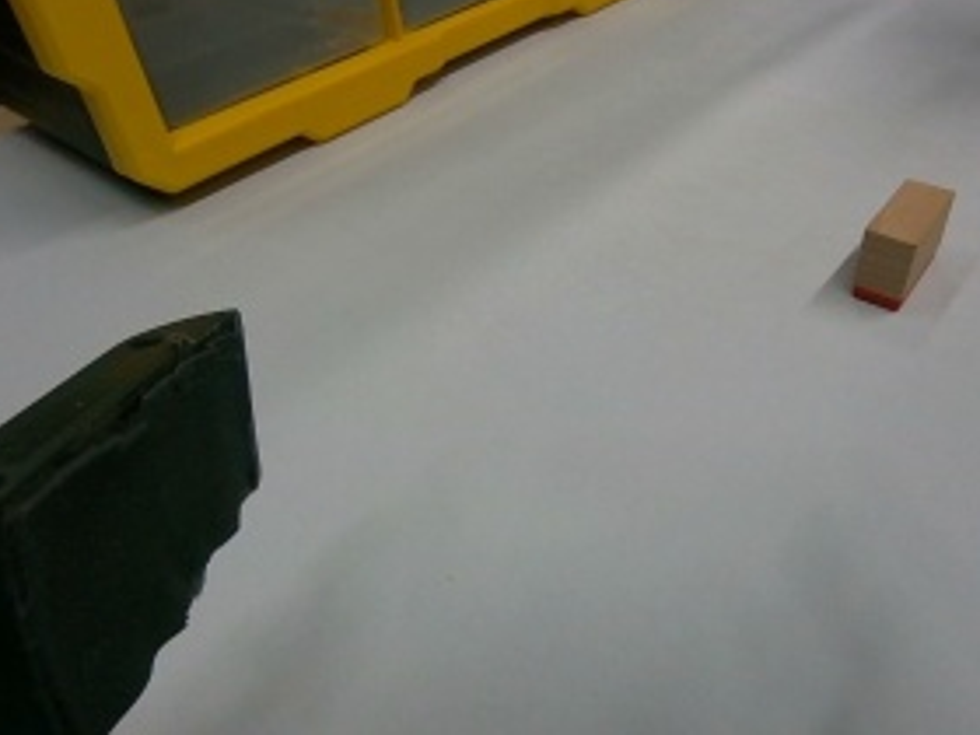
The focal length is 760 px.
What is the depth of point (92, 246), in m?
0.27
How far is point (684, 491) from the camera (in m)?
0.18
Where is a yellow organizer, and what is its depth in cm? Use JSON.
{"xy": [243, 19], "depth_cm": 29.2}
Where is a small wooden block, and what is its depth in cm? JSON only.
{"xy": [904, 232], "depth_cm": 21.4}
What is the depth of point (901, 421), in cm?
19.4
